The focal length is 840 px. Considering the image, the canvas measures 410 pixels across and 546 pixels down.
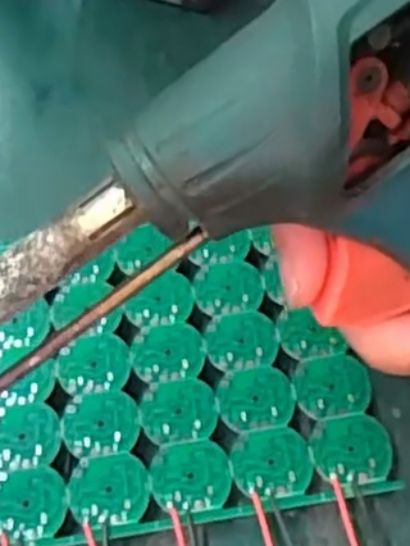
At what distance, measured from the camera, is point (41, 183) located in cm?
29.2

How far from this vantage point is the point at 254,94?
6.34 inches

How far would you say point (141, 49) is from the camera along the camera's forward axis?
1.095 feet

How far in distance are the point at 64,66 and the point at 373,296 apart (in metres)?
0.183

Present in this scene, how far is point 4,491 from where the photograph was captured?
22.4 centimetres

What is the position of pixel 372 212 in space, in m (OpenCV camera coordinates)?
(0.036, -0.013, 0.182)

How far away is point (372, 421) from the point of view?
0.776 ft

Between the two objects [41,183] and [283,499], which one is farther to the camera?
[41,183]

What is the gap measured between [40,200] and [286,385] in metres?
0.108

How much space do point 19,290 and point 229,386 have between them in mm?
83

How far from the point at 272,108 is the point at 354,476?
0.110 metres

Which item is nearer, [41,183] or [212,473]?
[212,473]

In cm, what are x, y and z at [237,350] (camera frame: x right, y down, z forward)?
(0.9, 2.2, 24.8)

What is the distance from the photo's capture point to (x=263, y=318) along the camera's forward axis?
0.253m

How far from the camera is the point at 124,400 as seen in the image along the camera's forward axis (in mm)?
239

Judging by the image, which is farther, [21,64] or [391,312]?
[21,64]

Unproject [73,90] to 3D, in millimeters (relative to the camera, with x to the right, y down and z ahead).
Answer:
(-52, -72, 321)

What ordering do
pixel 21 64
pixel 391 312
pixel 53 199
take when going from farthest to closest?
pixel 21 64 → pixel 53 199 → pixel 391 312

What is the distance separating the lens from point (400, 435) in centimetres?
24.1

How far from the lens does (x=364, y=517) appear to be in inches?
9.01

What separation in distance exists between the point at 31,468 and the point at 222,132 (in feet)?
0.372

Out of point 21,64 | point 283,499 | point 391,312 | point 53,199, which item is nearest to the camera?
point 391,312
